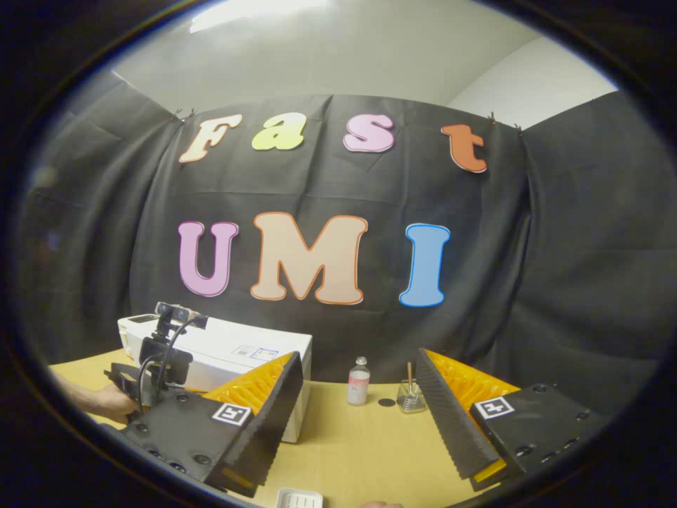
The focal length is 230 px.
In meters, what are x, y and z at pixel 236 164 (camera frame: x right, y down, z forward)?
(-0.406, -0.397, 0.761)

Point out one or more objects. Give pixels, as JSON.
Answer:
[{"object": "counter", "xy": [361, 444]}]

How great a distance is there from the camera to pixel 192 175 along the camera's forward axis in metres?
0.77

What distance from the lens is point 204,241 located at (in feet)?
2.40

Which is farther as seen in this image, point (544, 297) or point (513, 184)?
point (513, 184)

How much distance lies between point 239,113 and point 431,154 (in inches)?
35.34

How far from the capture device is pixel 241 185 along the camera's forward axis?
0.75m

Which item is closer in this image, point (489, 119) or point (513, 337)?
point (513, 337)

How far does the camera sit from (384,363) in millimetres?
688

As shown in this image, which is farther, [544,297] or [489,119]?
[489,119]

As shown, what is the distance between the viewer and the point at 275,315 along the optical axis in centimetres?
70.7

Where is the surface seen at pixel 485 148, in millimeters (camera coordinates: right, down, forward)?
(614, -521, 712)

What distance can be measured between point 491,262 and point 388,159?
22.08 inches

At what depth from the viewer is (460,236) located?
0.70m

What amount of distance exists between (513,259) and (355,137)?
2.656 ft

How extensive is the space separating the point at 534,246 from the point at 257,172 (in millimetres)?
1098

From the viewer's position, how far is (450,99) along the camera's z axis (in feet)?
4.46

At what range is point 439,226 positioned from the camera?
707mm
